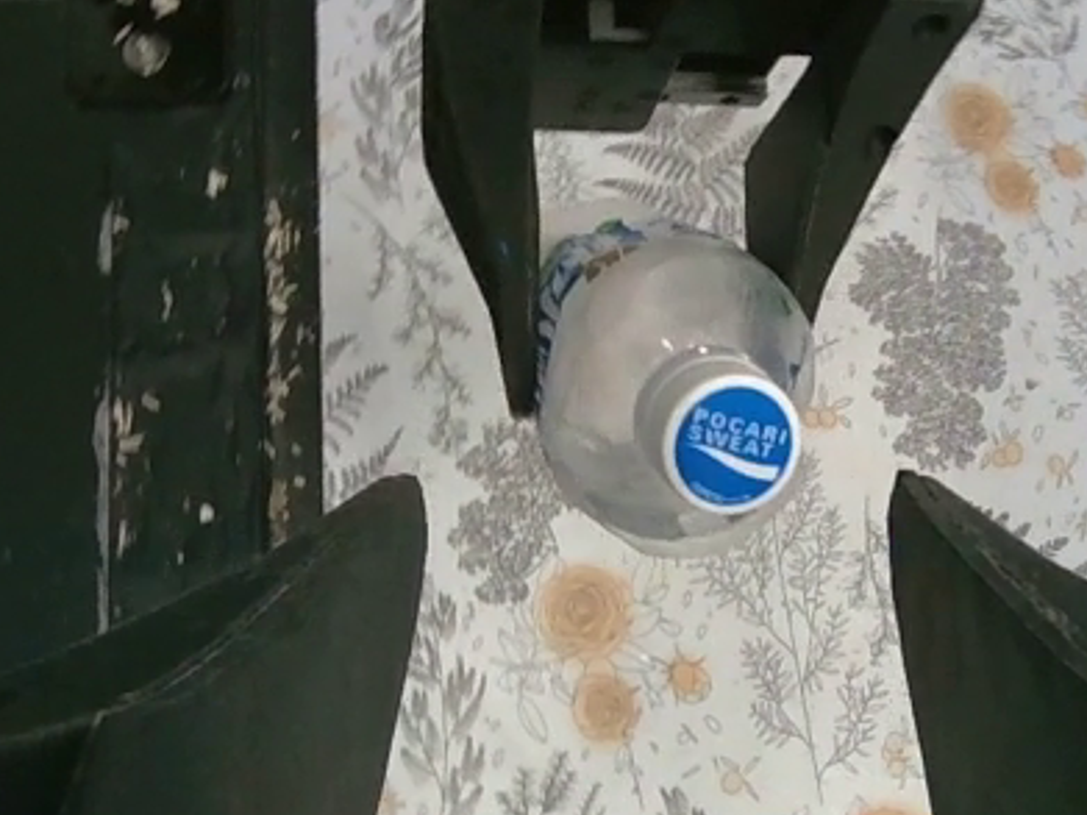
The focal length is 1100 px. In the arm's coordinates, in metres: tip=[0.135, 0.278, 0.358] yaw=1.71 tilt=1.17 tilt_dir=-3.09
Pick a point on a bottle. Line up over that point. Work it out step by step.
Bottle: at (676, 357)
Going straight down, the gripper lands at: (511, 620)
Gap right in the picture ≈ 0.017 m
Gap up in the picture ≈ 0.042 m
Picture right, in the arm's axes = (cos(yaw), sin(yaw)) = (cos(1.71), sin(1.71)) = (-0.139, 0.990)
Picture up, in the arm's axes = (-sin(yaw), cos(yaw)) = (-0.990, -0.139)
Move = gap right * picture right + gap up * picture up = 0.017 * (-0.139, 0.990) + 0.042 * (-0.990, -0.139) = (-0.044, 0.011) m
Goal = tip + move = (0.135, 0.278) + (-0.044, 0.011) = (0.091, 0.289) m
Length of the move = sqrt((-0.044)^2 + 0.011^2) = 0.045 m
Lined up to begin with (within 0.02 m)? 0.045 >= 0.02, so no
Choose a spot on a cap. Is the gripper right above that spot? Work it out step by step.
Cap: at (718, 426)
Going straight down, the gripper lands at: (511, 620)
Gap right in the picture ≈ 0.022 m
Gap up in the picture ≈ 0.023 m
Picture right, in the arm's axes = (cos(yaw), sin(yaw)) = (cos(1.71), sin(1.71)) = (-0.139, 0.990)
Picture up, in the arm's axes = (-sin(yaw), cos(yaw)) = (-0.990, -0.139)
Move = gap right * picture right + gap up * picture up = 0.022 * (-0.139, 0.990) + 0.023 * (-0.990, -0.139) = (-0.026, 0.019) m
Goal = tip + move = (0.135, 0.278) + (-0.026, 0.019) = (0.109, 0.297) m
Length of the move = sqrt((-0.026)^2 + 0.019^2) = 0.032 m
Lined up (within 0.02 m)? 0.032 >= 0.02, so no
